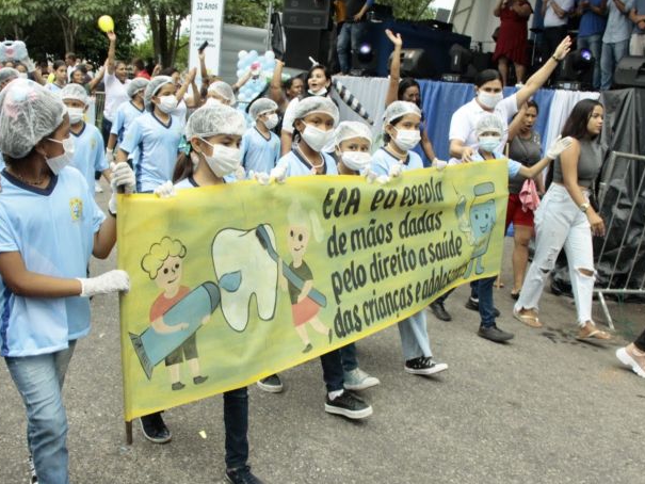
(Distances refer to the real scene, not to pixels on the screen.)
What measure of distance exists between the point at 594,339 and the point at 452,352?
1628 mm

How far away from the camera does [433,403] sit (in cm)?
446

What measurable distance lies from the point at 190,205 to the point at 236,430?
1.07m

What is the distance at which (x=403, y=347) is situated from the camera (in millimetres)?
4858

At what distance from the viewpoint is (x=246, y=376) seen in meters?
3.35

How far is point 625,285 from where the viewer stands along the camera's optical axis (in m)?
7.71

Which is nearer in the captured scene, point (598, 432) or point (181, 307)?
point (181, 307)

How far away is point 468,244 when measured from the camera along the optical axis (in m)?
5.16

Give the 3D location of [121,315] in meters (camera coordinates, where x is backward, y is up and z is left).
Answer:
(-2.90, -0.31, 0.85)

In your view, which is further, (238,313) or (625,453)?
(625,453)

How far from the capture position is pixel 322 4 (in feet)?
48.5

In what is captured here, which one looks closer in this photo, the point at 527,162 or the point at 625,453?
the point at 625,453

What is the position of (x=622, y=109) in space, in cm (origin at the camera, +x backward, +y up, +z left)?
(-770, 149, -337)

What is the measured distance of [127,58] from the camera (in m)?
49.3

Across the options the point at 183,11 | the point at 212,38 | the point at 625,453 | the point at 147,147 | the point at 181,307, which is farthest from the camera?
the point at 183,11

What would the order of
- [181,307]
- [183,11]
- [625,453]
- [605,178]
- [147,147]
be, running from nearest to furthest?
[181,307], [625,453], [147,147], [605,178], [183,11]

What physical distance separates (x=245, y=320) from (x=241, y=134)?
91cm

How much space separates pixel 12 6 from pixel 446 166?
31.5 m

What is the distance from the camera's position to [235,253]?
10.9ft

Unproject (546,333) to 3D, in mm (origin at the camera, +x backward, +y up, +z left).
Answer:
(-6196, -827, -2031)

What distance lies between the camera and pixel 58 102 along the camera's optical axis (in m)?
2.60

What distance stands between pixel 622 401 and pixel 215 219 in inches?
130

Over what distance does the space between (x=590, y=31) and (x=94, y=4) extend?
80.6ft
